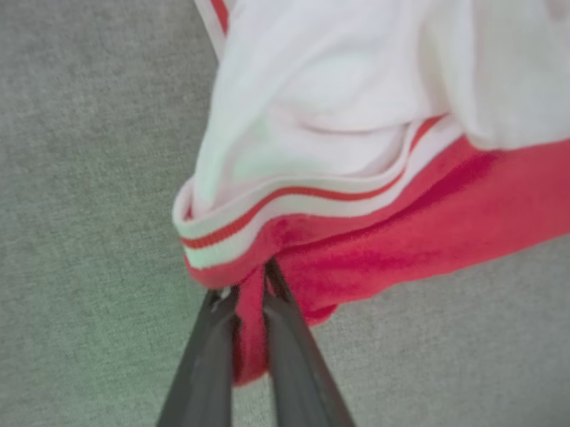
What distance separates the spot at pixel 70,181 from the camera?

99 millimeters

How far into the scene is the spot at pixel 19,339, counting from the camera?

103 millimeters

Does the spot at pixel 435,291 lie farther from the camera than the spot at pixel 556,393? (Y/N)

N

Measure the straight-line distance from the spot at pixel 107,314 to the spot at pixel 19,339.

34 millimeters

